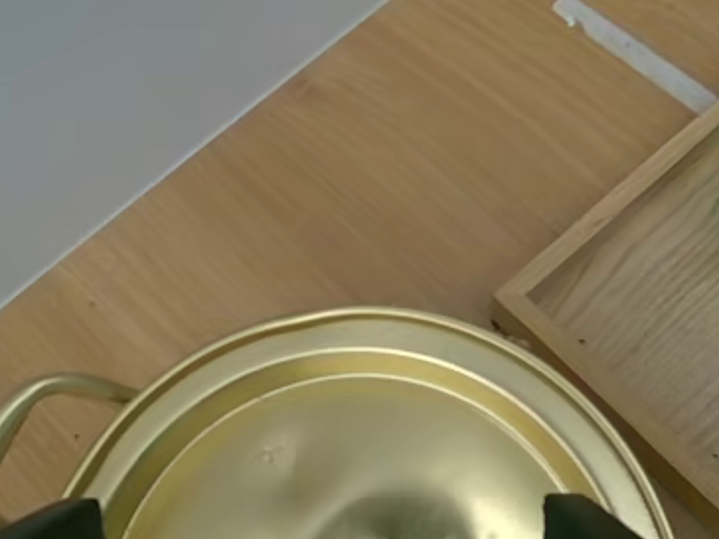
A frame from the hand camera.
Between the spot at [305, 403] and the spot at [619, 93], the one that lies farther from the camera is the spot at [619, 93].
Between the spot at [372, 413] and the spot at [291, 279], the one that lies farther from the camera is the spot at [291, 279].
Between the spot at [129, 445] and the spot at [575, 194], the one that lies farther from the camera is the spot at [575, 194].
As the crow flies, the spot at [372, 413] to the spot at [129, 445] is 2.7 inches.
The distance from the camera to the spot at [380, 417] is 8.3 inches.
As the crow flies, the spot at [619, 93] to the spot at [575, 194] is 2.0 inches.
